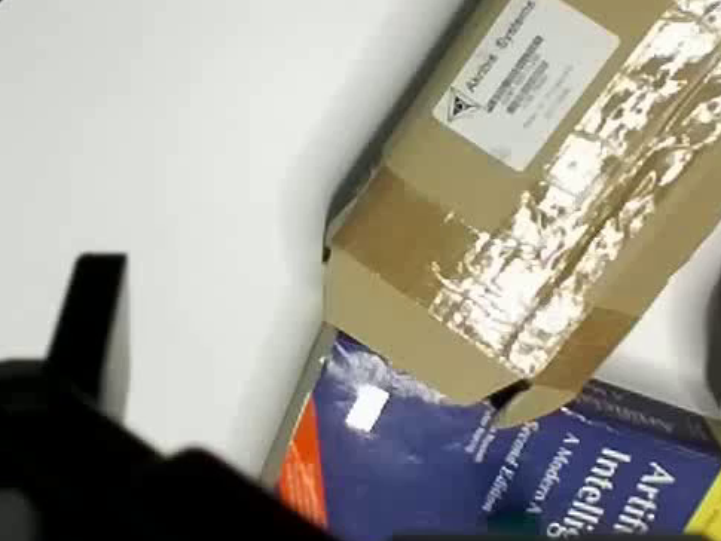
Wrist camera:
point 519,115 or point 666,342 farther away	Point 666,342.
range point 666,342 to point 519,115	184 millimetres.
distance from camera to point 589,135	516 millimetres.
Distance (point 639,480, point 183,216)	282 millimetres.
depth of point 639,480	620 millimetres.
point 205,213 range from camera	595 millimetres.
sensor-to-point 23,193 distance	589 millimetres.
